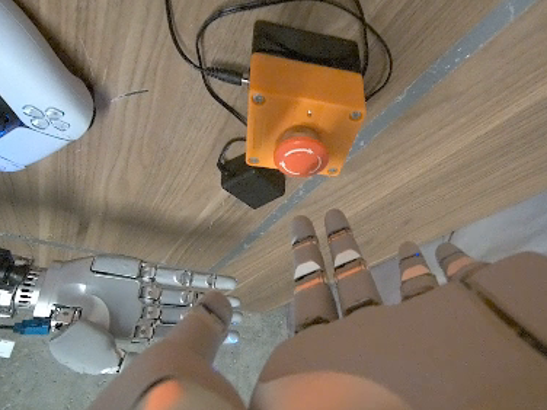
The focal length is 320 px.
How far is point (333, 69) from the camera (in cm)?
22.6
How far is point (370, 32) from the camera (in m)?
0.237
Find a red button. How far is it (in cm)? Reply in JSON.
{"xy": [301, 154], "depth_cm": 22.8}
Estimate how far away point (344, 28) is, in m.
0.234
